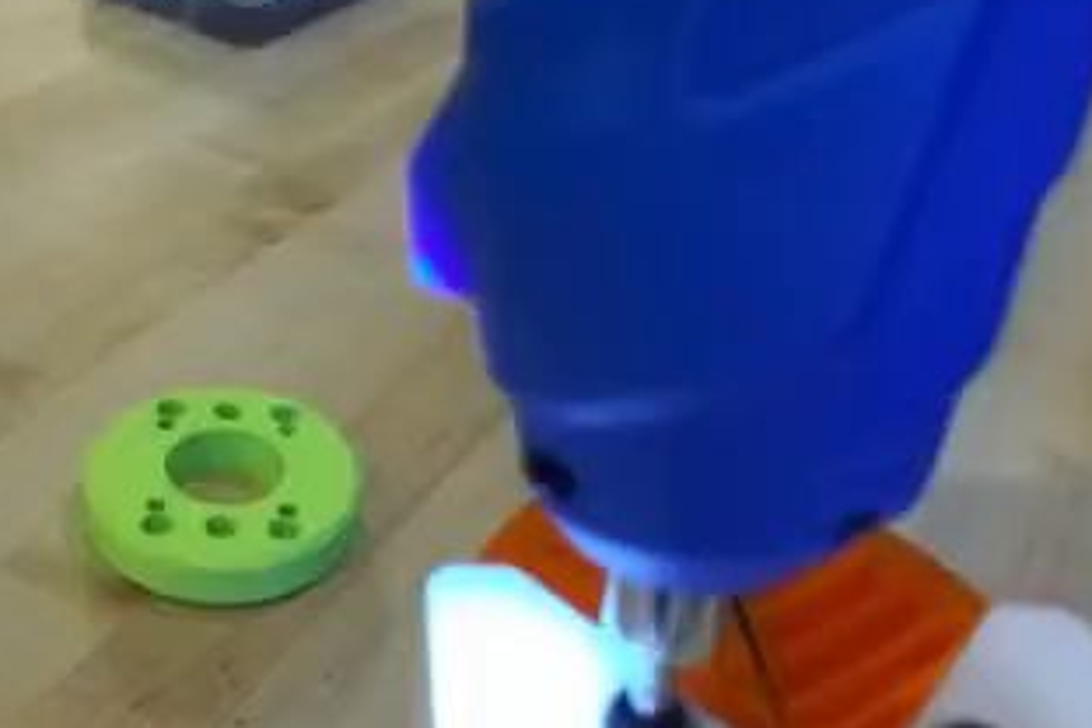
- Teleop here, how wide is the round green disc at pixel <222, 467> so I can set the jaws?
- Around 8.5 cm across.
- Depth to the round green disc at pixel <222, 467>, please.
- It's roughly 42.6 cm from the lens.
